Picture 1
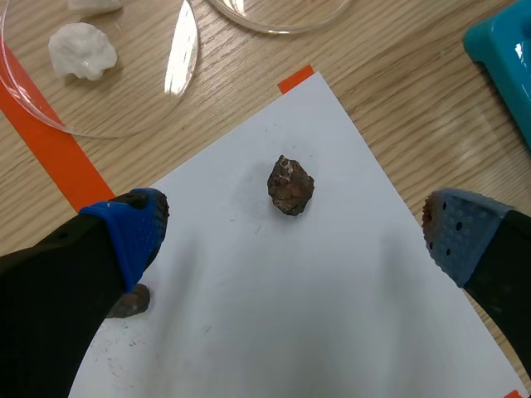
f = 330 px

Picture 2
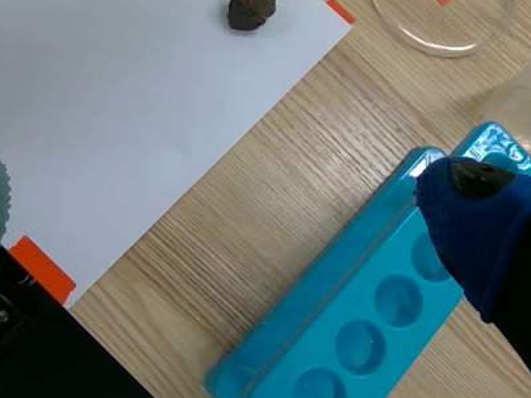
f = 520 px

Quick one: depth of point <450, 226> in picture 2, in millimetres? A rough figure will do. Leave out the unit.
103

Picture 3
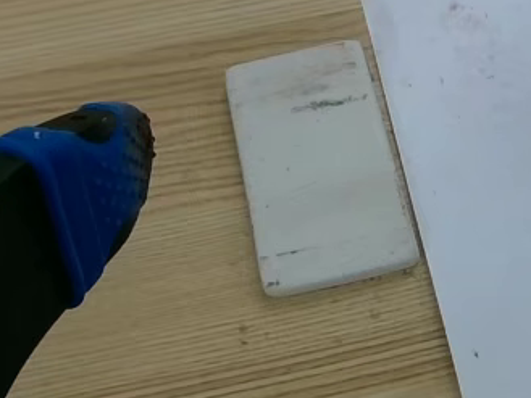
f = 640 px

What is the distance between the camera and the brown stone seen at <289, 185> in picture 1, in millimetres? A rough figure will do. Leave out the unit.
143

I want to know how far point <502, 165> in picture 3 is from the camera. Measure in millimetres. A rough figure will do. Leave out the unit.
258

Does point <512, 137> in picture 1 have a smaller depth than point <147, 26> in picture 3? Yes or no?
Yes

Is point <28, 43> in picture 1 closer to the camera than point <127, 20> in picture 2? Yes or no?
Yes

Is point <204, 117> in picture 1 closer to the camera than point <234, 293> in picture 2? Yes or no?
Yes

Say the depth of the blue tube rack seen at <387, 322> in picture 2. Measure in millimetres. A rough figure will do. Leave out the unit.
221

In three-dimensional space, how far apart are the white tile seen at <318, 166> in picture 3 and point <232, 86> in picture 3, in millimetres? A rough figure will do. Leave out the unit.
53

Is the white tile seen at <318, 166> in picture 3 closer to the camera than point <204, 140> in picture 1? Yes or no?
No

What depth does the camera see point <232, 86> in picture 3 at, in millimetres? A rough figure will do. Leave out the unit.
276

